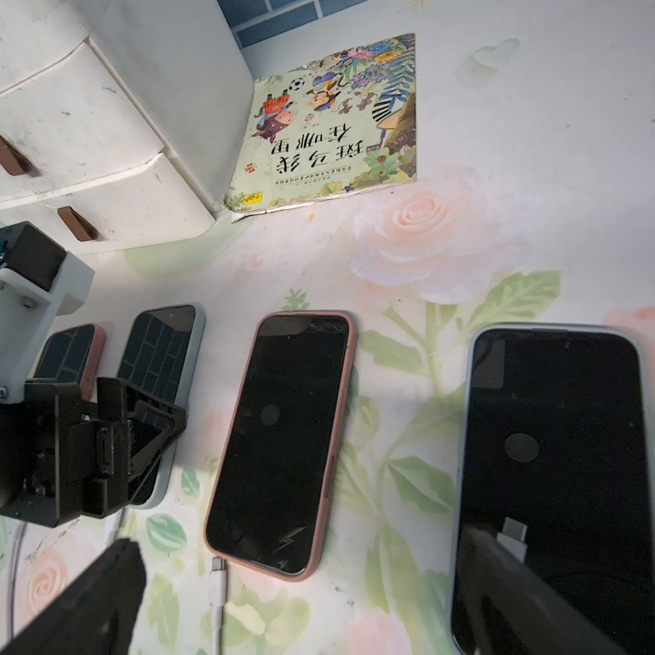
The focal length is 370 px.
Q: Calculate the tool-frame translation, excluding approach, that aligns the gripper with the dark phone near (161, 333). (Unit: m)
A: Aligning the claw with the dark phone near (161, 333) in gripper coordinates takes 0.112 m left and 0.047 m down.
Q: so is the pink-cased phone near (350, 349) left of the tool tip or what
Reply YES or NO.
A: NO.
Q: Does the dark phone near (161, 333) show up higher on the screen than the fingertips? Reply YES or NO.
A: YES.
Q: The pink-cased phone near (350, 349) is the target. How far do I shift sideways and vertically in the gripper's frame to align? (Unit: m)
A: The gripper should go 0.036 m right and 0.023 m down.
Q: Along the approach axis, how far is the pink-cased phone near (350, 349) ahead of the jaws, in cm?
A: Something like 14.8 cm.
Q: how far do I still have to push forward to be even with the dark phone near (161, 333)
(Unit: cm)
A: 21.7 cm forward.
